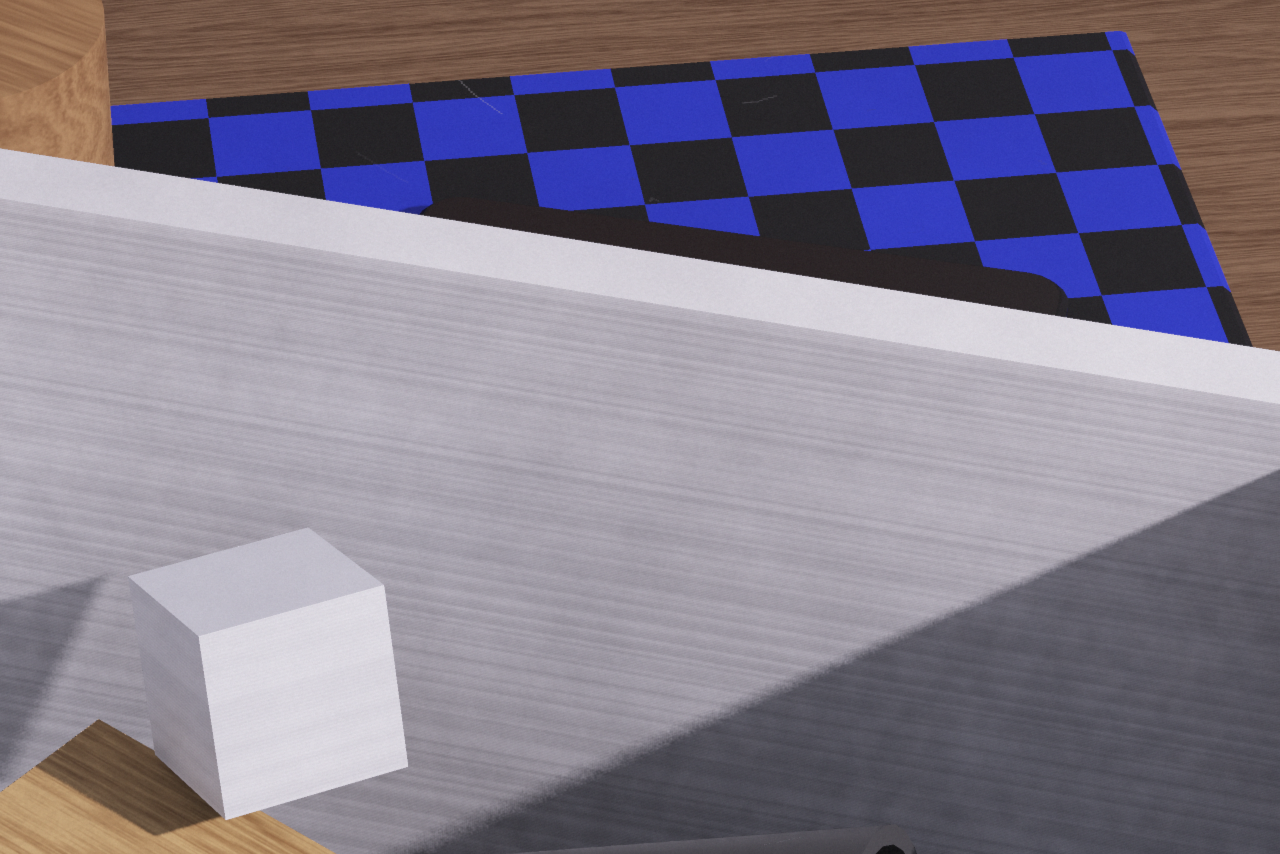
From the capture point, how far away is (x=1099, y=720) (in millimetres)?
808

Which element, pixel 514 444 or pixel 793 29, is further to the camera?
pixel 793 29

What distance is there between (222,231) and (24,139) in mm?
210

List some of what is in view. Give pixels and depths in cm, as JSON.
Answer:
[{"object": "block", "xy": [268, 672], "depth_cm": 77.6}]

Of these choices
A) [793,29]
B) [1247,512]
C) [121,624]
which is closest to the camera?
[1247,512]

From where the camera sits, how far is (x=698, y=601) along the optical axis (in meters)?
0.814

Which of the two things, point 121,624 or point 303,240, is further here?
point 121,624

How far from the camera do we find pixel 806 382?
781mm

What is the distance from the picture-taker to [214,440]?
0.819 metres

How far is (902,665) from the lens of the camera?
0.811m

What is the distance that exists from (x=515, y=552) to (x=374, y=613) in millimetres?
42

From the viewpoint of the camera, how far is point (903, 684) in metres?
0.814

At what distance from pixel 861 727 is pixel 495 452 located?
77 mm

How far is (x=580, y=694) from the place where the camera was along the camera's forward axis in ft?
2.733

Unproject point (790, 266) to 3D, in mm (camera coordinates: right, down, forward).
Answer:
(32, -34, 1061)

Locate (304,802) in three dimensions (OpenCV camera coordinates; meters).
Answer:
(-0.058, 0.065, 0.865)

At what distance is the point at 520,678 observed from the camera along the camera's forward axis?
0.834m

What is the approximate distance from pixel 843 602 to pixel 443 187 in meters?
0.311
